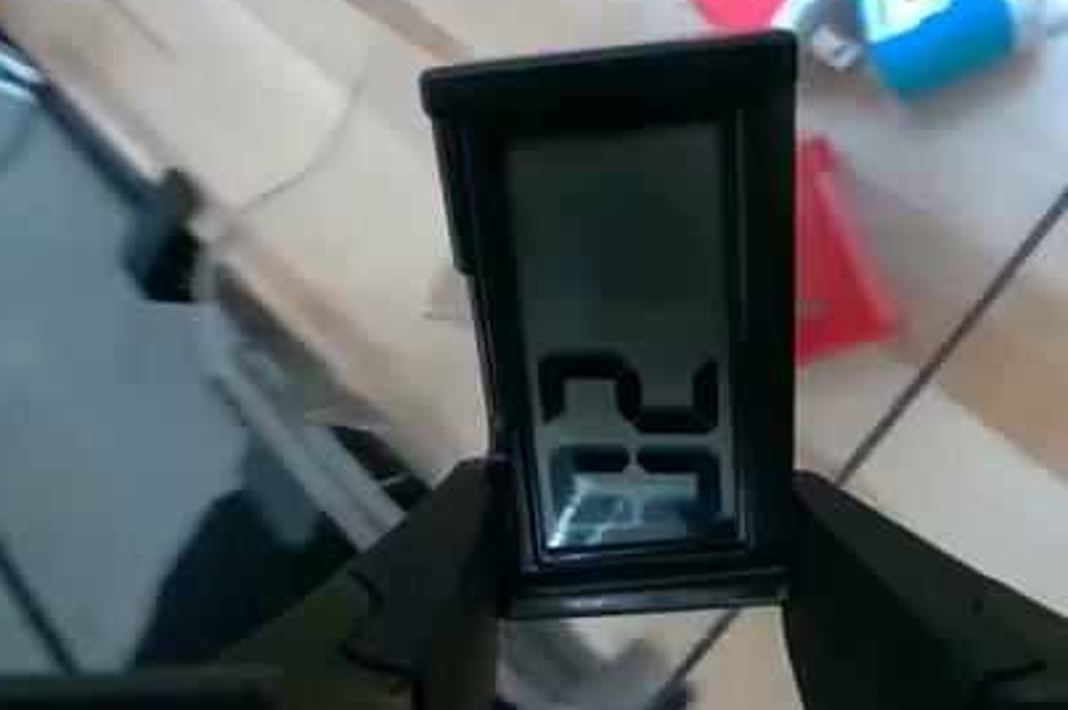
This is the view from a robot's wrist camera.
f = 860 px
**Question:** Taking depth into account, what's the distance between the grey digit display located at (x=621, y=237) and the black digital clock located at (x=616, y=152), in inches?
**Answer:** 0.4 inches

**Question:** How far into the scene is the grey digit display, counting from the camera?
1) 5.4 inches 2) 2.5 inches 3) 3.7 inches
**Answer:** 3)

**Question:** Let's figure out how wide the black digital clock is.
1) 0.6 inches 2) 1.3 inches
**Answer:** 2)

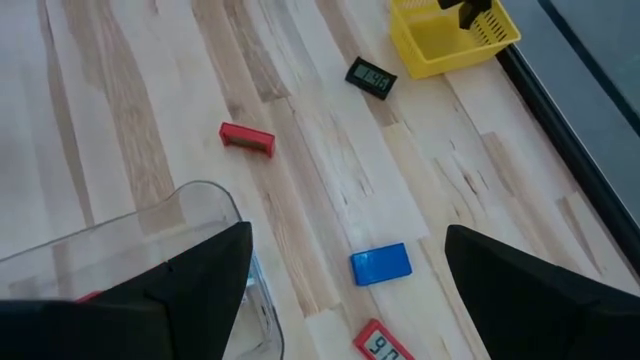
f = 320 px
**Question:** Taking depth into account, what's the distance between the grey digit display located at (x=378, y=345) and the black rectangle located at (x=367, y=76)?
1) 13.0 inches 2) 58.6 inches 3) 21.5 inches 4) 35.5 inches
**Answer:** 1)

**Question:** How far into the scene is the grey digit display located at (x=378, y=345), counting from the camera?
1) 24.9 inches 2) 13.2 inches 3) 7.0 inches
**Answer:** 2)

**Question:** Let's figure out how wide the blue block located at (x=381, y=264) is.
1) 0.3 inches 2) 0.6 inches 3) 1.3 inches
**Answer:** 3)

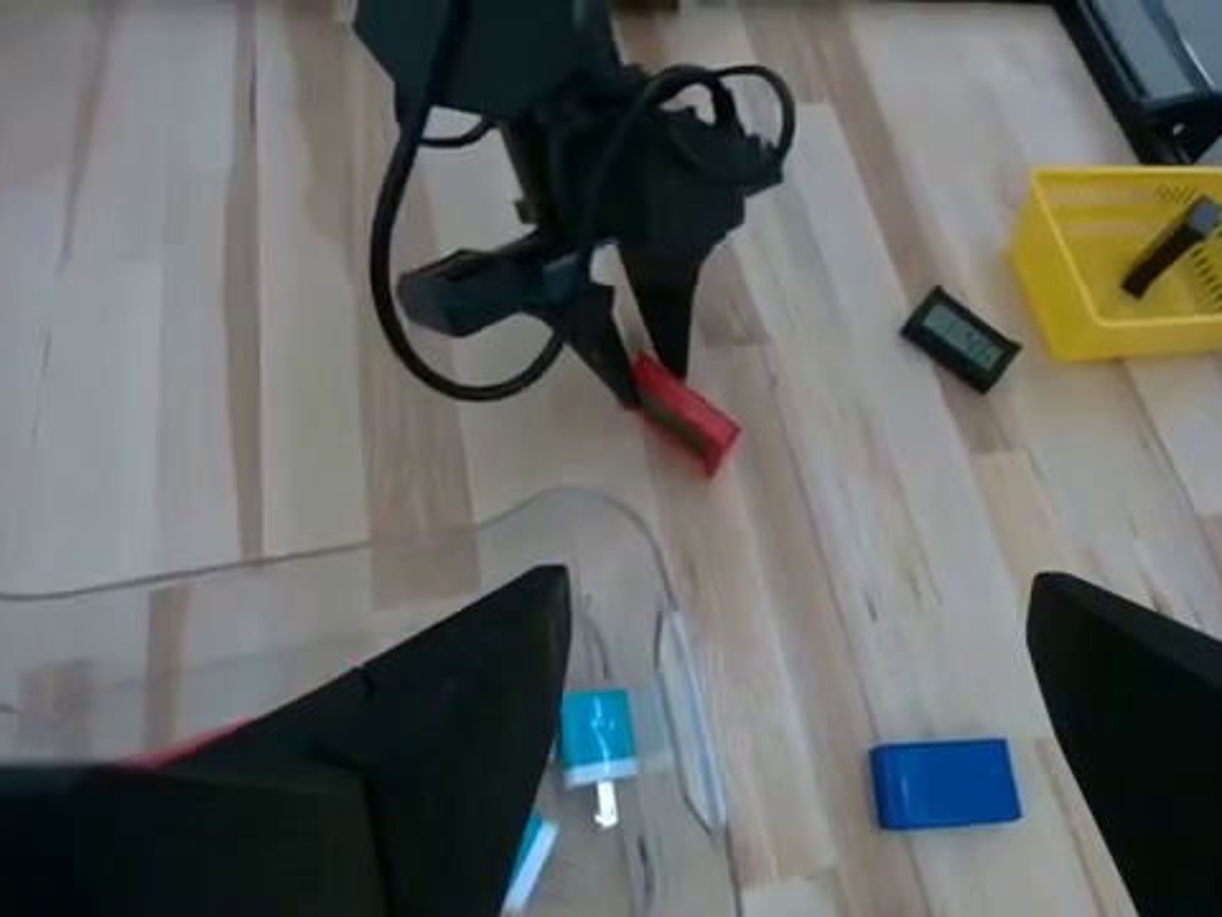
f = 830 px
**Question:** How far into the scene is the blue block located at (x=943, y=780), counting from the camera?
1) 14.3 inches 2) 20.7 inches
**Answer:** 1)

